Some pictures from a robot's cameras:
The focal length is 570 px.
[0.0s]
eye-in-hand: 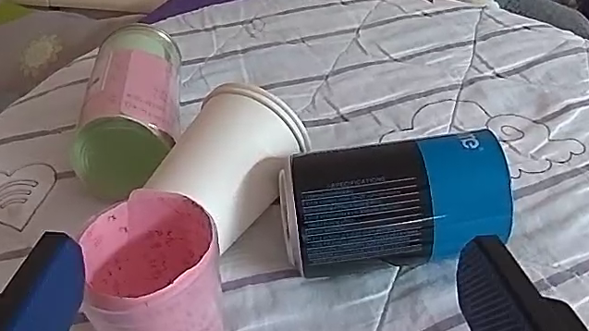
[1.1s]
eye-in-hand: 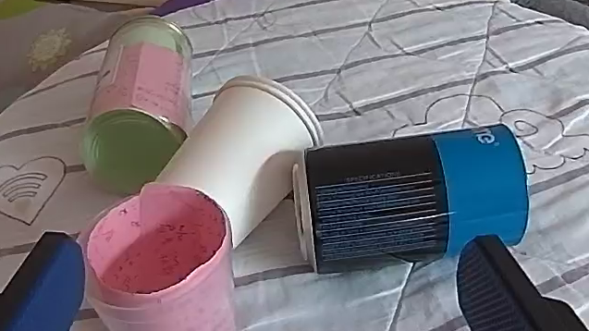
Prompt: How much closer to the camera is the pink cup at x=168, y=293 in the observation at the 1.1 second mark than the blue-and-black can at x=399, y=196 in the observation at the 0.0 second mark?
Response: 5.8 cm

